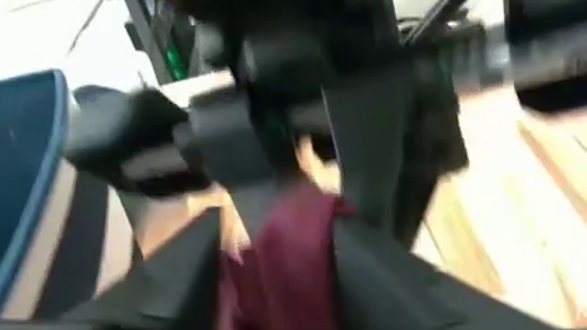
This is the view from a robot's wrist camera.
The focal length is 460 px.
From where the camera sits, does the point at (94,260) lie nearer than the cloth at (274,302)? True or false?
false

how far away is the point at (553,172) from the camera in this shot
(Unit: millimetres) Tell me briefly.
Estimated at 524 mm.

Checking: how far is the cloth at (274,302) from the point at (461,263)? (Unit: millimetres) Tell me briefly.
411 mm or so.

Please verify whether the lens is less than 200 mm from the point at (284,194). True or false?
true

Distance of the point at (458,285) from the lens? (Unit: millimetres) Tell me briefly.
It's about 73 mm away.

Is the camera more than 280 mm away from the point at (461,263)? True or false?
true

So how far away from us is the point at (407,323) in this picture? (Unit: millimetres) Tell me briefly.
I'd estimate 69 mm.

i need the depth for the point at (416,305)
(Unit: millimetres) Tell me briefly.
Looks like 67 mm.

